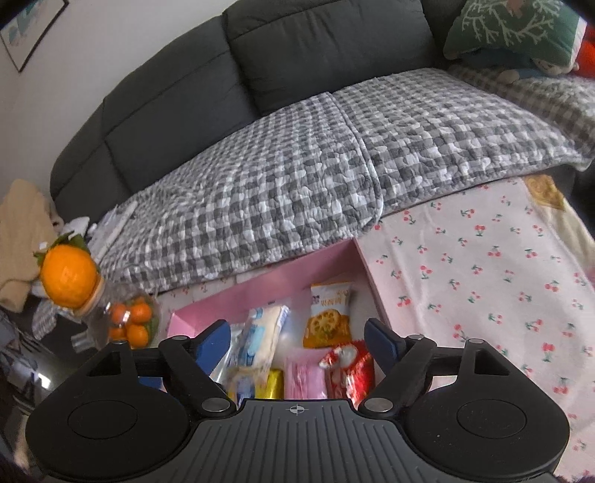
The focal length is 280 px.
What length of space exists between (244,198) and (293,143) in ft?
0.484

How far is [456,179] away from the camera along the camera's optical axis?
285 mm

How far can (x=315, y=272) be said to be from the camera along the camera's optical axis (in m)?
0.304

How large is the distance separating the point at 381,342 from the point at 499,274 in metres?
0.198

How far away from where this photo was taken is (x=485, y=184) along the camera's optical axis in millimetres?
278

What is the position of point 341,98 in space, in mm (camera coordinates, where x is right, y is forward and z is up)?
(103, 581, 378)

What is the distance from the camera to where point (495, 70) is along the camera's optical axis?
39.5cm

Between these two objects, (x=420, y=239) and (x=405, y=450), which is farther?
(x=420, y=239)

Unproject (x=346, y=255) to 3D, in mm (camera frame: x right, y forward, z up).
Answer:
(51, 290, 2)

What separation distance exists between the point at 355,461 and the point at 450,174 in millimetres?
332

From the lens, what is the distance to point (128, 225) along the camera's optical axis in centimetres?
67.9

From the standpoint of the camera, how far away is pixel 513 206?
0.255 metres

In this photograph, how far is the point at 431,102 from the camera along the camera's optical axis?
0.379 metres

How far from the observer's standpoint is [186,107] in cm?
72.0

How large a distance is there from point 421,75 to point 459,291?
564 millimetres

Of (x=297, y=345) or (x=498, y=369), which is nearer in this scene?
(x=498, y=369)

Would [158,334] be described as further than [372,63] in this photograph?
No

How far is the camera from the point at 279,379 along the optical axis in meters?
0.238

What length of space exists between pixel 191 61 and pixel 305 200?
0.721m

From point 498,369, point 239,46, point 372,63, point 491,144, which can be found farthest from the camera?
point 239,46

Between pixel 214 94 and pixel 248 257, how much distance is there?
615mm

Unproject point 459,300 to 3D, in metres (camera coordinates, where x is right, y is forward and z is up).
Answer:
(0.151, 0.228, -0.041)

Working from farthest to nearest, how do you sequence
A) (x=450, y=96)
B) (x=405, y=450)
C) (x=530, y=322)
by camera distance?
1. (x=450, y=96)
2. (x=530, y=322)
3. (x=405, y=450)
